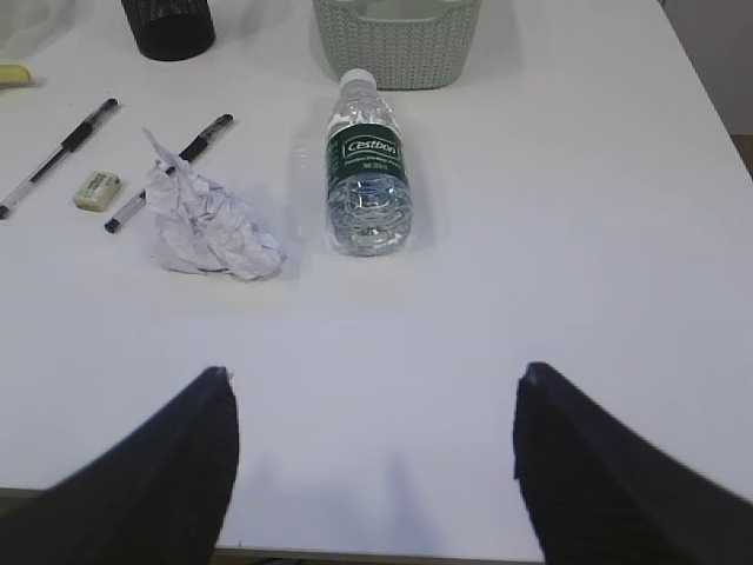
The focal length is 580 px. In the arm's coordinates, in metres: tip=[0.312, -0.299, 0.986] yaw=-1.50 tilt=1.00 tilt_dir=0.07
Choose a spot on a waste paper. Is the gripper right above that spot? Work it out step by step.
Waste paper: pixel (206, 224)
Going straight down, the gripper lands at: (371, 535)
Offset right in the picture ~ -0.107 m
Offset up in the picture ~ 0.188 m
Picture right, in the arm's axes = (cos(yaw), sin(yaw)) = (cos(-1.50), sin(-1.50)) = (0.071, -0.997)
Picture up, in the arm's axes = (-sin(yaw), cos(yaw)) = (0.997, 0.071)
Move = offset right * picture right + offset up * picture up = -0.107 * (0.071, -0.997) + 0.188 * (0.997, 0.071) = (0.180, 0.120) m
New position = tip + move = (0.312, -0.299) + (0.180, 0.120) = (0.492, -0.179) m
Distance to move = sqrt(0.180**2 + 0.120**2) = 0.216 m
Lined up (within 0.02 m)? 0.216 >= 0.02, so no
